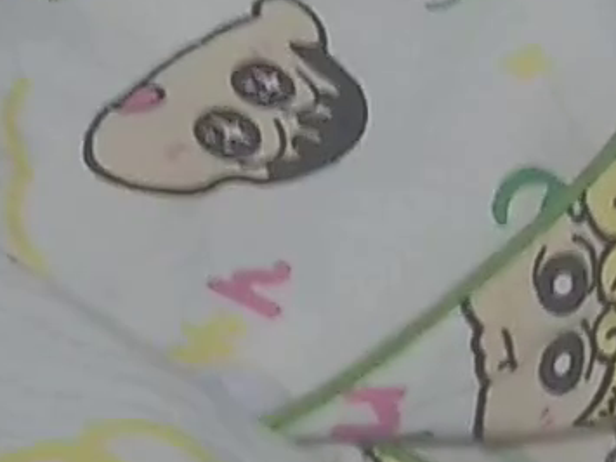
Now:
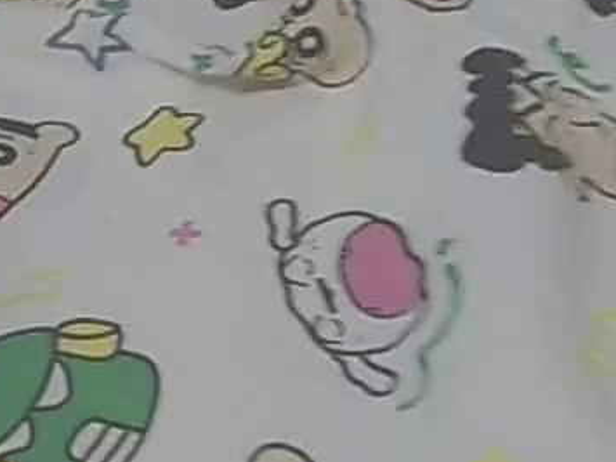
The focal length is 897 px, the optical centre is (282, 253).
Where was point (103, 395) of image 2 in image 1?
out of view
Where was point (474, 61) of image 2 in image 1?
out of view
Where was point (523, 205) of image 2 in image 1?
out of view
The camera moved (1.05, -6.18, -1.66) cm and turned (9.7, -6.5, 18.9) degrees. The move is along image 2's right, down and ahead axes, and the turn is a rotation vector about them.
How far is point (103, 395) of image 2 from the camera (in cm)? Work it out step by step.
In image 1: out of view, so can't triangulate
Depth by eye ≈ 20.5 cm
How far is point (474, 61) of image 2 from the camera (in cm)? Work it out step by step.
In image 1: out of view, so can't triangulate
Depth by eye ≈ 23.0 cm
